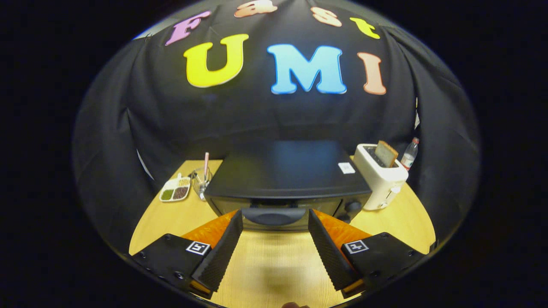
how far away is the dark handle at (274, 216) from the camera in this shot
18.2 centimeters

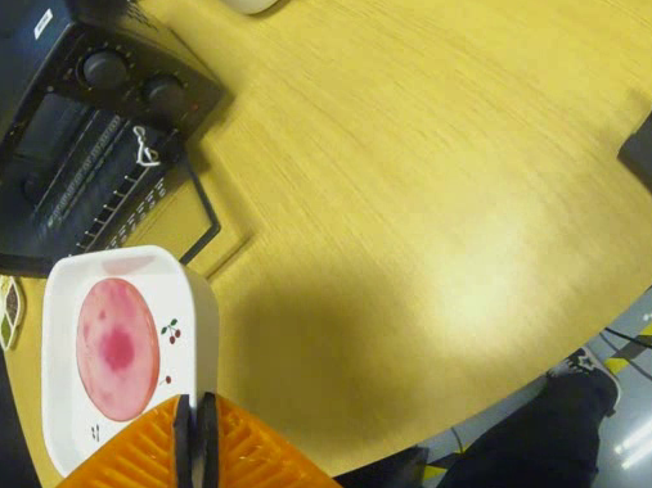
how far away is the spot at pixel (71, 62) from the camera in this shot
24.9 centimeters

